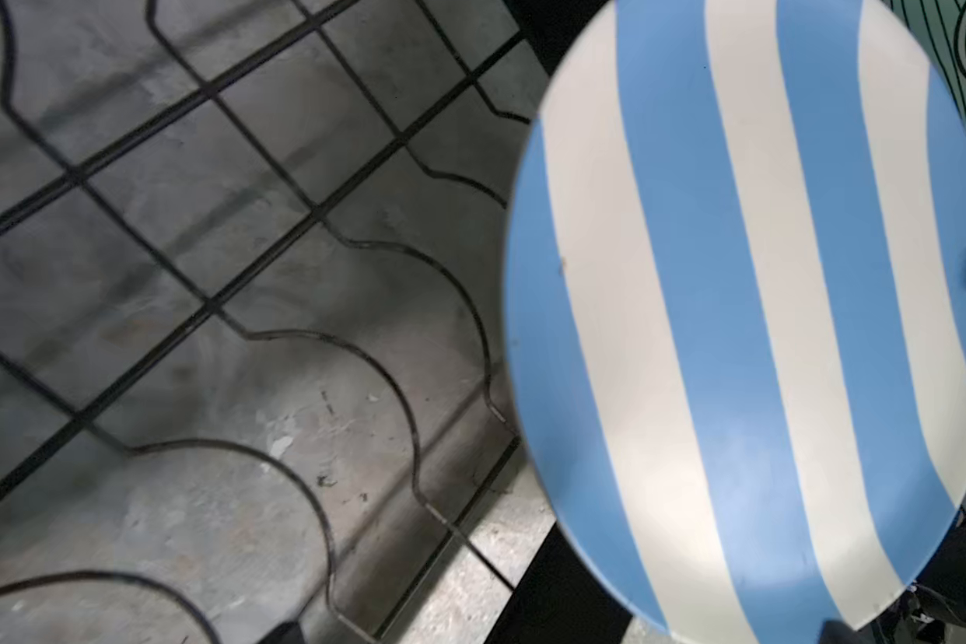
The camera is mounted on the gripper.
Query: what sideways move puts the gripper in line with the round blue-and-cream striped plate at (744, 301), in m? Format: JSON Use signs: + is right.
Result: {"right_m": 0.054}
Query: Forward distance along the tool axis, fingertips to the round blue-and-cream striped plate at (744, 301), in m? Format: JSON
Result: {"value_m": 0.081}
Query: In the wrist camera, up or down from the end effector centerline, how far is the round blue-and-cream striped plate at (744, 301), in m? Format: JSON Positive means up.
Result: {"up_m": 0.028}
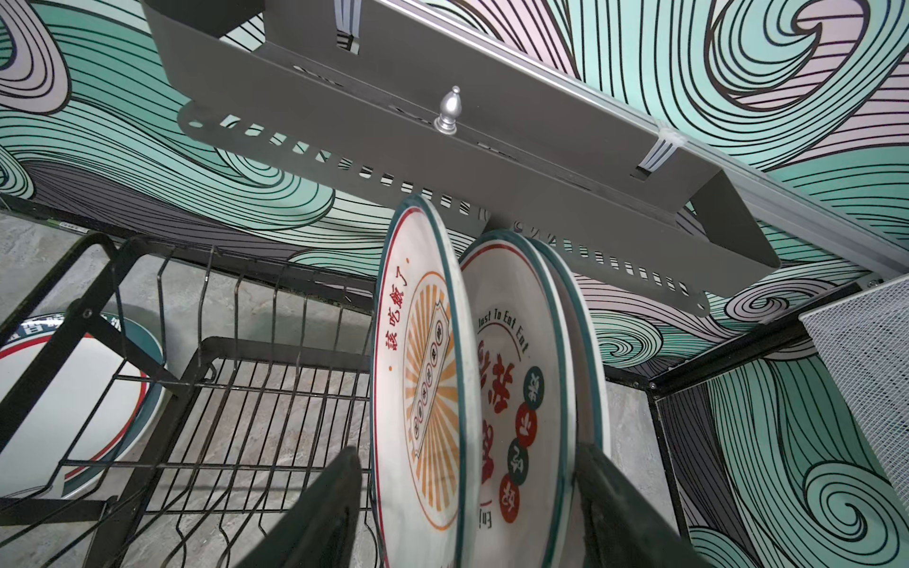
Query: what sideways move puts the gripper in line with the upright sunburst plate at (428, 394), in m? Format: JSON Use signs: + is right.
Result: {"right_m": -0.019}
Query: Forward distance along the tool axis, fingertips to the red-lettered plate at (511, 394), in m? Format: JSON
Result: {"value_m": 0.051}
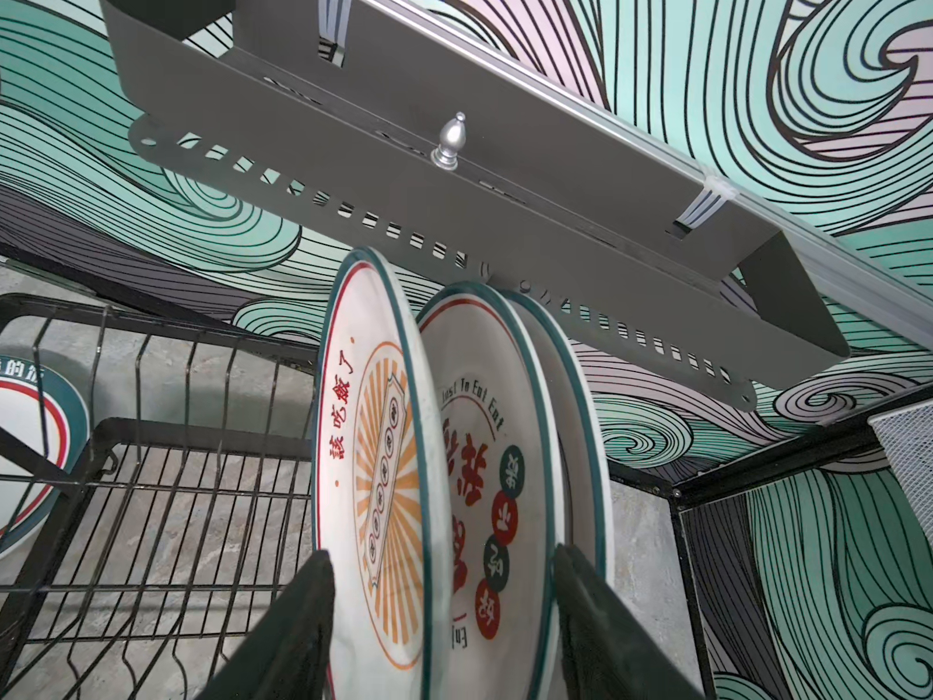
Query: what sideways move puts the gripper in line with the red-marked plate at (478, 485), in m? Format: JSON Positive means right.
Result: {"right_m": 0.015}
Query: Forward distance along the tool axis, fingertips to the sunburst plate at (382, 472), in m? Format: JSON
Result: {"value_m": 0.056}
